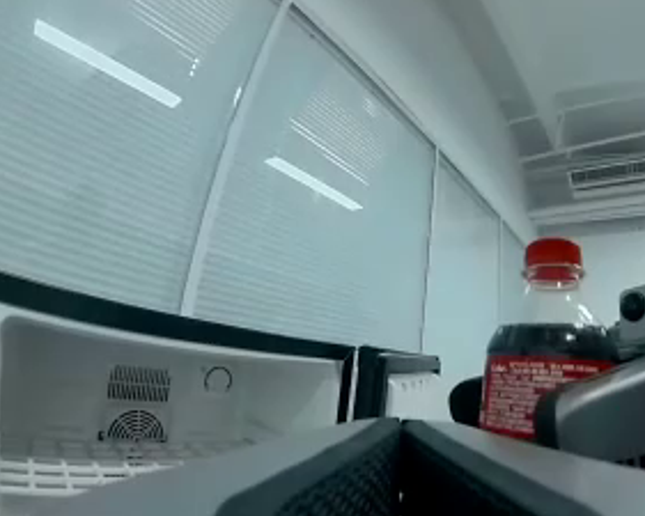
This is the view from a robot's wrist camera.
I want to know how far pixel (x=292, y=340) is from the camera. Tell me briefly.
Its depth is about 410 millimetres.
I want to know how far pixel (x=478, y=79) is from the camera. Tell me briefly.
Its depth is about 2155 millimetres.
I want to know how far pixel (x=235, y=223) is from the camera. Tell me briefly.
Its depth is about 942 millimetres.
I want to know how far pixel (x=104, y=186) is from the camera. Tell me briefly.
Its depth is about 739 millimetres.
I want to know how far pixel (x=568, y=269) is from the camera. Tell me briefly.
Its depth is about 133 millimetres.
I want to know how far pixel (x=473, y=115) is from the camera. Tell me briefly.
Its depth is about 2036 millimetres.
